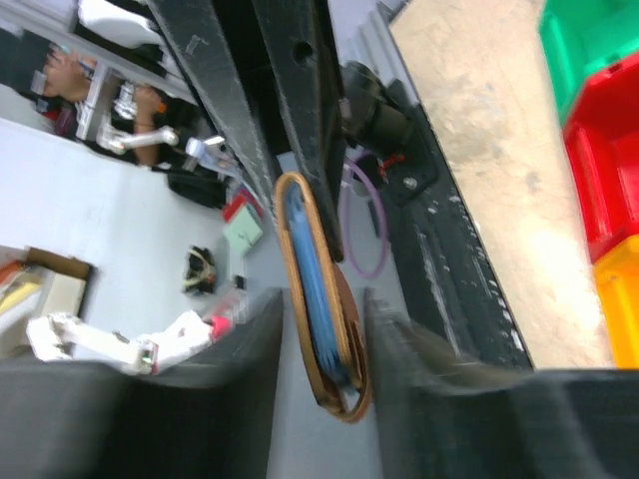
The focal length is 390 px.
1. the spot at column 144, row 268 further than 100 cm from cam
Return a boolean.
True
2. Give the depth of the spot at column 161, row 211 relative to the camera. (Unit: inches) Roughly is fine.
Estimated at 110 in.
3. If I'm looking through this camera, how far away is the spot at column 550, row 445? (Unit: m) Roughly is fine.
Looks like 0.04 m.
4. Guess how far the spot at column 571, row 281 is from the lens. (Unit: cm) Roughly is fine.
Its depth is about 32 cm.
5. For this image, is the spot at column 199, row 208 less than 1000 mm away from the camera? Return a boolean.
False
